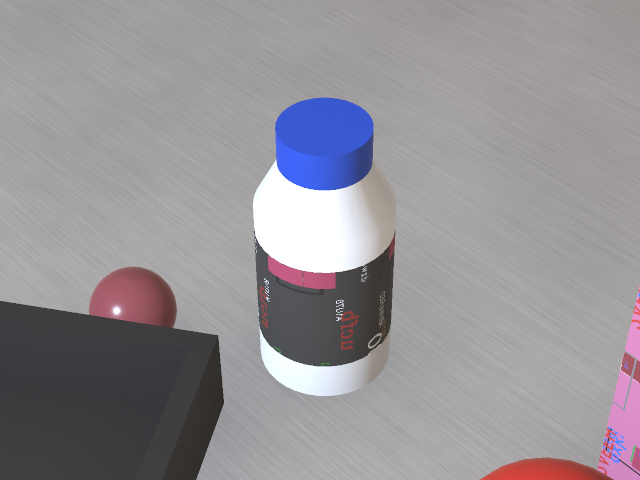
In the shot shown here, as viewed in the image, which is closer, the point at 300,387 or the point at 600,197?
the point at 300,387

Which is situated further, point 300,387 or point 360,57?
point 360,57

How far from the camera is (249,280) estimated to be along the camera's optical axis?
0.47 metres

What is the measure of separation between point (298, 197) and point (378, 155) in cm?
15.2

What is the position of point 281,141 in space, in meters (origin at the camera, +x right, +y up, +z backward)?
(-0.012, 0.030, -0.371)

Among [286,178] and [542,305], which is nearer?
[286,178]

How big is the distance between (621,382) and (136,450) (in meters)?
0.16

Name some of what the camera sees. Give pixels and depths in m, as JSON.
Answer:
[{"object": "bottle", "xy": [324, 251], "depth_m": 0.380}]

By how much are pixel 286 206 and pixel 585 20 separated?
280 millimetres

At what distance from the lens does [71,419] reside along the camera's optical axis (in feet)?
1.36

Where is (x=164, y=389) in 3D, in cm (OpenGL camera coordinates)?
(-5.2, -5.0, -41.3)

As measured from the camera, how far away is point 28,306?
1.348 feet

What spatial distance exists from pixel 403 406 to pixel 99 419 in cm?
10.2

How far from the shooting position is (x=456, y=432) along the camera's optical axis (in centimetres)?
41.3

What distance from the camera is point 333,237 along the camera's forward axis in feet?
1.24

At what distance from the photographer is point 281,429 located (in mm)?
414

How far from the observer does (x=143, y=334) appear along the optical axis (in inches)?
15.79

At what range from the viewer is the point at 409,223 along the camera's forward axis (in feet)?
1.61
